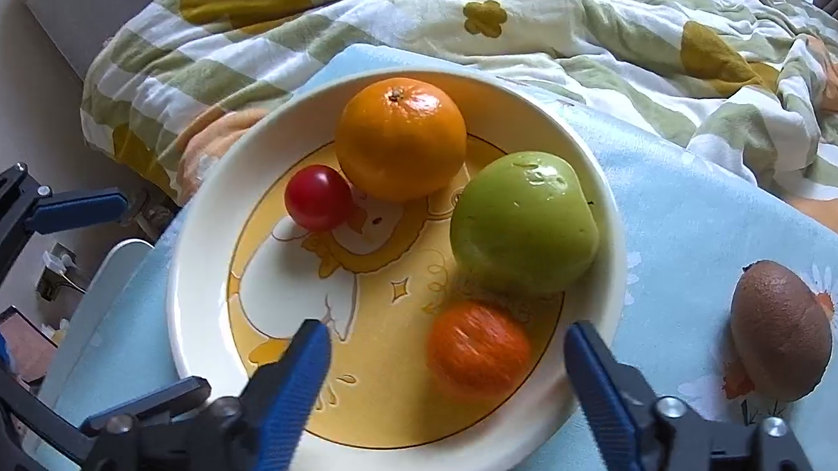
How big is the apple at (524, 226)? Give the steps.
Real size: about 5.1 cm
Edge pixels: (455, 258), (586, 199)
Apparent size = sqrt((586 - 455)^2 + (258 - 199)^2) = 144 px
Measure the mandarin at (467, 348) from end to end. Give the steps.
Real size: about 3.4 cm
Edge pixels: (427, 348), (530, 348)
Apparent size = 530 - 427 = 103 px
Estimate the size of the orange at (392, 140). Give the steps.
Real size: about 5.6 cm
Edge pixels: (338, 159), (462, 118)
Apparent size = sqrt((462 - 338)^2 + (159 - 118)^2) = 131 px
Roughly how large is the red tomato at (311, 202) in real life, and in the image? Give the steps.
Real size: about 3.0 cm
Edge pixels: (292, 219), (343, 178)
Apparent size = sqrt((343 - 292)^2 + (219 - 178)^2) = 65 px
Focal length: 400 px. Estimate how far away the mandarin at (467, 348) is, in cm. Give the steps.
Depth = focal length * real size / apparent size = 400 * 3.4 / 103 = 13.2 cm
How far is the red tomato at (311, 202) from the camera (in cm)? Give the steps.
Depth = focal length * real size / apparent size = 400 * 3.0 / 65 = 18.5 cm
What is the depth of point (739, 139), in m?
0.305
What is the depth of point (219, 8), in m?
0.563
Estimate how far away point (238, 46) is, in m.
0.556
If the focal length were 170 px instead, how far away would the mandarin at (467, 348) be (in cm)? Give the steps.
Depth = focal length * real size / apparent size = 170 * 3.4 / 103 = 5.6 cm
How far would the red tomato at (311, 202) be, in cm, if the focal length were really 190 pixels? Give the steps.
Depth = focal length * real size / apparent size = 190 * 3.0 / 65 = 8.8 cm
